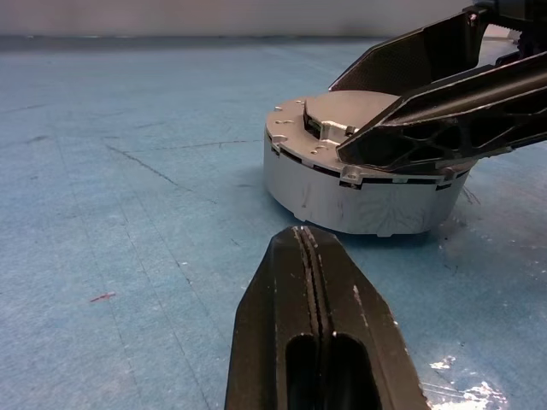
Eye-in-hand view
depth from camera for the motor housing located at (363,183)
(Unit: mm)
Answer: 126
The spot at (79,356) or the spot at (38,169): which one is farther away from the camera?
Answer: spot at (38,169)
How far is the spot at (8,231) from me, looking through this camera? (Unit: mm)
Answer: 135
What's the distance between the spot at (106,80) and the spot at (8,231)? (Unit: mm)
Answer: 254
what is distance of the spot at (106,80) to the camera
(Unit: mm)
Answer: 337
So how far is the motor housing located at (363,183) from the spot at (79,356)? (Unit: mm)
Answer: 109
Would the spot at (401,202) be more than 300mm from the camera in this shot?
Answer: No.
